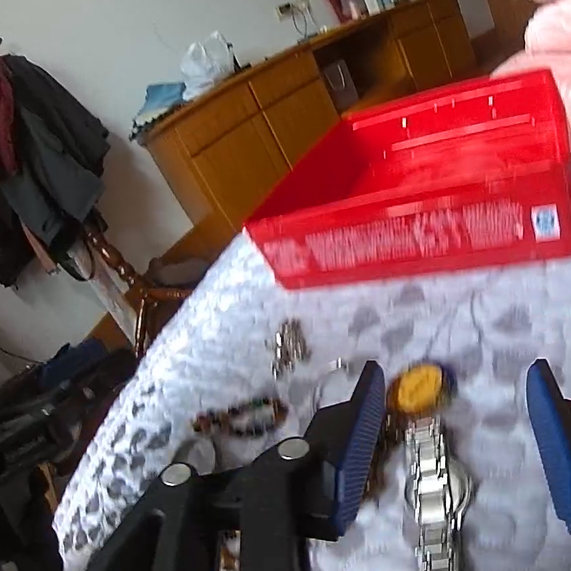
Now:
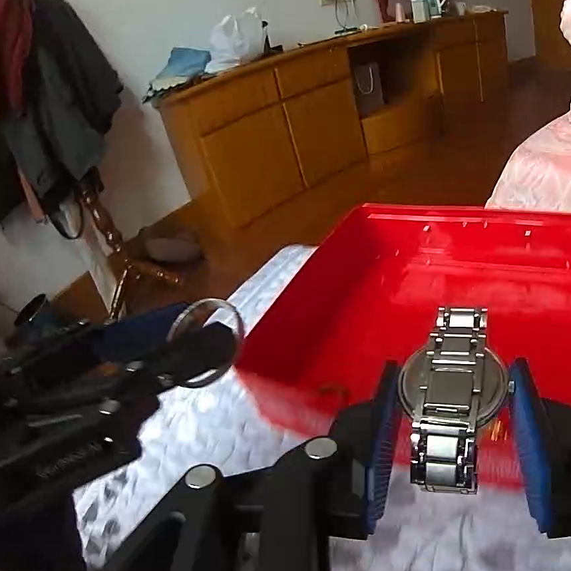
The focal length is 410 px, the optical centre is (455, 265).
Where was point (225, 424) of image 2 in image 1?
[246, 309]
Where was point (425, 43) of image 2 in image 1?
[385, 33]
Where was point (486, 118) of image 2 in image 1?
hidden
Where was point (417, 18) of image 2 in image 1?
[372, 12]
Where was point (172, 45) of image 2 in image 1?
[146, 85]
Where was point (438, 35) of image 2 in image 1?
[395, 23]
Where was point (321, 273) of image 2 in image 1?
[318, 167]
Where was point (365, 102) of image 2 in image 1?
[340, 98]
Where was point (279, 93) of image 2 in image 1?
[257, 103]
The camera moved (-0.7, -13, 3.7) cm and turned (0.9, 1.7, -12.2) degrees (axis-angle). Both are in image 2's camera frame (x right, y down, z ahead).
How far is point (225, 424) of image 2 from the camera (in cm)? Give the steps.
Match in image 1: (246, 309)
Lens distortion: too large to triangulate
Depth ≈ 28.5 cm
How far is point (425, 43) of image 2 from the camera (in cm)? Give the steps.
Match in image 1: (385, 33)
Lens distortion: too large to triangulate
Depth ≈ 204.6 cm
